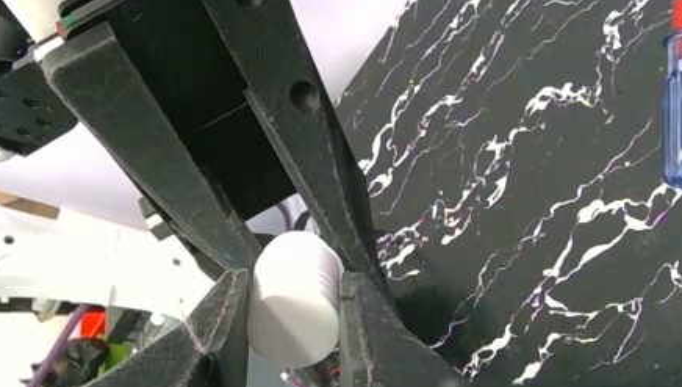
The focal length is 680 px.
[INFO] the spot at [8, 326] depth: 265.6 centimeters
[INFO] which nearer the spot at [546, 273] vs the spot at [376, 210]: The spot at [546, 273]
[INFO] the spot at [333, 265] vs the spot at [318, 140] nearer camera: The spot at [333, 265]
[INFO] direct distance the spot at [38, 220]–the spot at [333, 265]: 41.6 centimeters
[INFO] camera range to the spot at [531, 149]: 50.6 centimeters
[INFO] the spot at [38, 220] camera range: 49.9 centimeters
